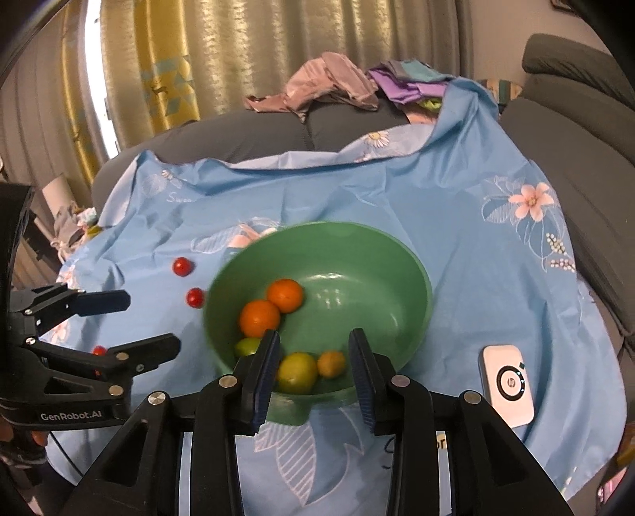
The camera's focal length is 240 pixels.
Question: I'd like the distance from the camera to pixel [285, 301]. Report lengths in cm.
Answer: 26.7 cm

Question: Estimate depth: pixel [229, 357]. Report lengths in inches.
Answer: 7.7 in

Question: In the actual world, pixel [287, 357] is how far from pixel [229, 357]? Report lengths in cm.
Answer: 5.3 cm

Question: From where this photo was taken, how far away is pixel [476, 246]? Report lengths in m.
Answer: 0.351 m

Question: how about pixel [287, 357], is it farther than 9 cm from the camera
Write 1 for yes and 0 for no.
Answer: 1

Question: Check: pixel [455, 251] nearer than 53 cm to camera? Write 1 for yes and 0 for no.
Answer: 1

